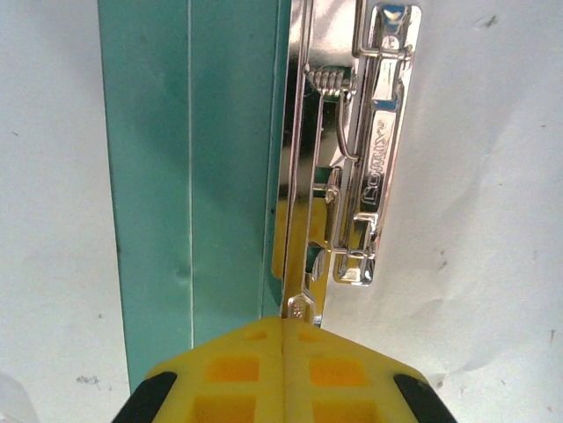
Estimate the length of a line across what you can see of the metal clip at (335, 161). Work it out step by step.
Actual size ≈ 2.6 cm
Edges: (281, 157), (392, 166)
Apparent size = √((392 - 281)² + (166 - 157)²) = 111 px
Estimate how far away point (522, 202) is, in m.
0.092
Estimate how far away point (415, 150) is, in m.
0.087
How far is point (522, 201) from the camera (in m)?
0.092
